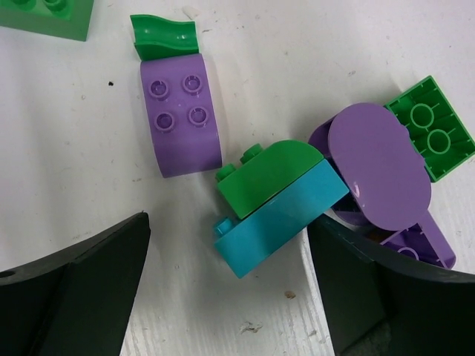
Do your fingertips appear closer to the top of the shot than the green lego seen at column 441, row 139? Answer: no
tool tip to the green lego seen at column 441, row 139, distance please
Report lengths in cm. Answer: approximately 11.9 centimetres
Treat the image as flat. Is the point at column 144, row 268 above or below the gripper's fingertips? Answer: below
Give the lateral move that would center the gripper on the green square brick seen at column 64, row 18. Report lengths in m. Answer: left: 0.077 metres
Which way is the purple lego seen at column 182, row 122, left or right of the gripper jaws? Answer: left
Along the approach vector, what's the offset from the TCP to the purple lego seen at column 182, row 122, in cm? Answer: approximately 2.9 centimetres
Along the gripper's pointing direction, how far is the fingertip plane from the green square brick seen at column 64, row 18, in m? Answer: approximately 0.067 metres
